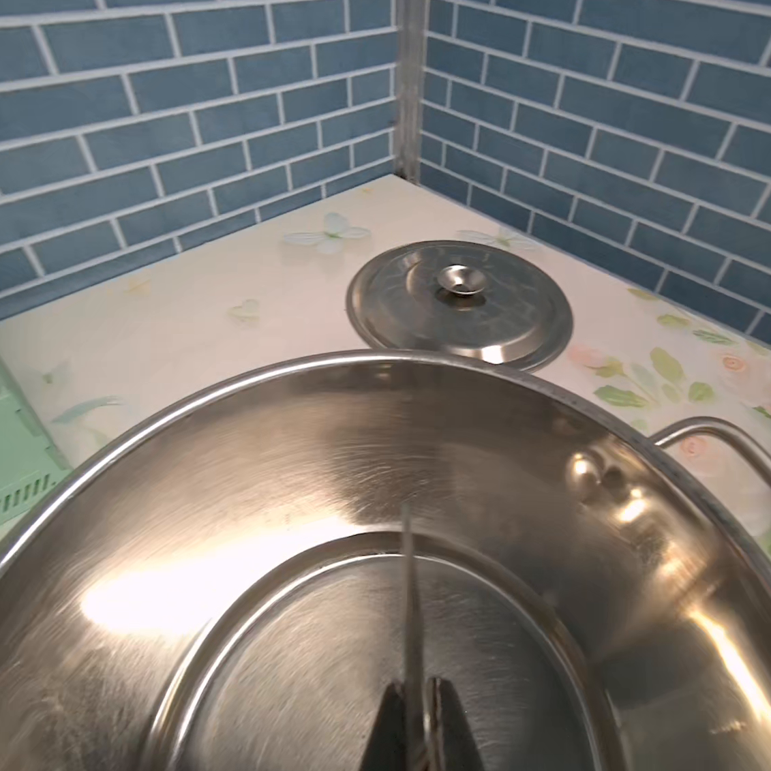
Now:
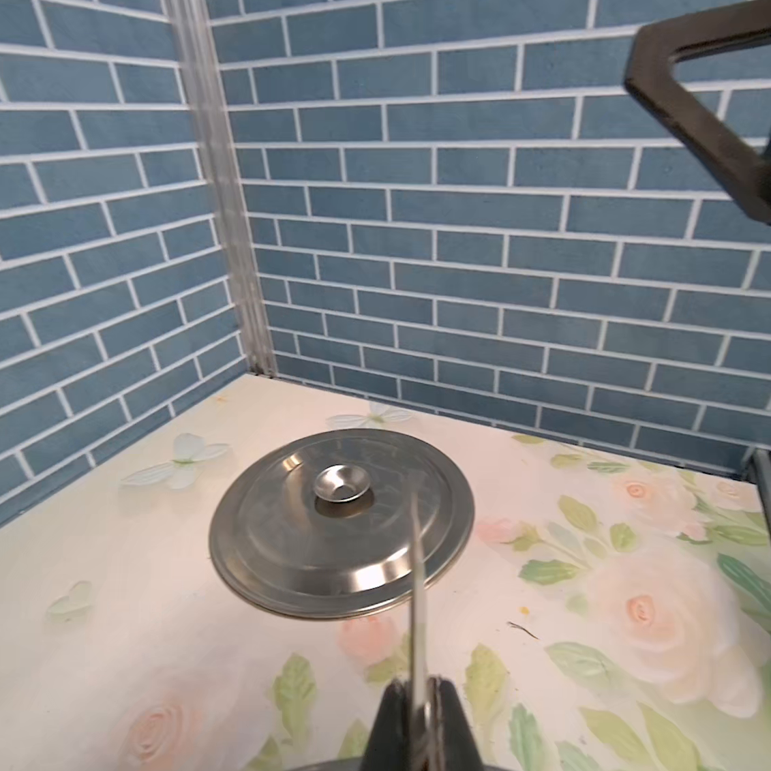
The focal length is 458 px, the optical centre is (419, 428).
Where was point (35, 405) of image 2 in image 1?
[226, 151]
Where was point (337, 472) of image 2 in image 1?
[458, 270]
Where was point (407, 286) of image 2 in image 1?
[571, 108]
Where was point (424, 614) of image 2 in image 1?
hidden
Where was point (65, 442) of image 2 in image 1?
[242, 193]
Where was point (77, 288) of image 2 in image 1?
[271, 42]
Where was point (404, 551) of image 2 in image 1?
[500, 346]
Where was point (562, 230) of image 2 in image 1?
[760, 64]
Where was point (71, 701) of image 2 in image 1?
[246, 369]
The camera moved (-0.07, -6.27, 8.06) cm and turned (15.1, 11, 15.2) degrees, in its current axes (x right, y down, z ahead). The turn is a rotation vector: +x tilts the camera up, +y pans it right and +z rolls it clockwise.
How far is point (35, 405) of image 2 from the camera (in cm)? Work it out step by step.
In image 1: (226, 151)
Lens distortion: small, but non-square pixels can throw off triangulation
Estimated depth ~ 48.2 cm
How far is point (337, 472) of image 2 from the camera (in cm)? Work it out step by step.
In image 1: (458, 270)
Lens distortion: small, but non-square pixels can throw off triangulation
Estimated depth ~ 46.9 cm
